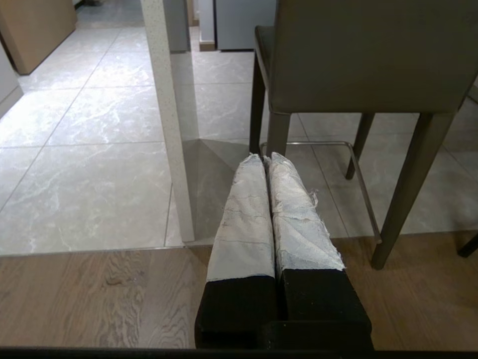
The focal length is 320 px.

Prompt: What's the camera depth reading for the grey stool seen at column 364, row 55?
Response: 57.1 centimeters.

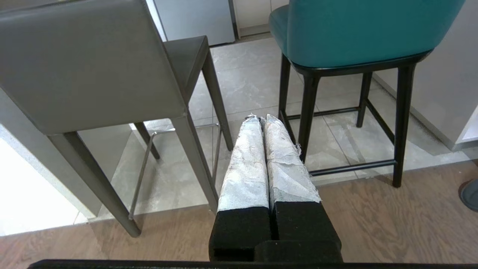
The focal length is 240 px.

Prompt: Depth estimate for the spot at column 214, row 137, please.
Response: 134.8 centimeters.

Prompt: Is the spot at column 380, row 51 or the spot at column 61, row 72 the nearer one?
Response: The spot at column 61, row 72.

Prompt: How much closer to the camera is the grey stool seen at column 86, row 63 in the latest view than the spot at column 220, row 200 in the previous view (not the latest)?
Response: 75.2 centimeters.

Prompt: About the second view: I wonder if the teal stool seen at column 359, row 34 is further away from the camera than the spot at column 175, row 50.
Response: No.

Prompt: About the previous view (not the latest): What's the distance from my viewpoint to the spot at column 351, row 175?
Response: 131.5 centimeters.

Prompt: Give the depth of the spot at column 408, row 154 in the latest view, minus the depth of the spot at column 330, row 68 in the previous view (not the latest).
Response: 48.5 centimeters.

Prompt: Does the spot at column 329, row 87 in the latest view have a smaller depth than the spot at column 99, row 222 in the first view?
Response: No.

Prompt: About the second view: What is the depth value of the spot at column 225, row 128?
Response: 113.9 centimeters.

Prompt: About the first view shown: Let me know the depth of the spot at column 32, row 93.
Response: 191.7 centimeters.

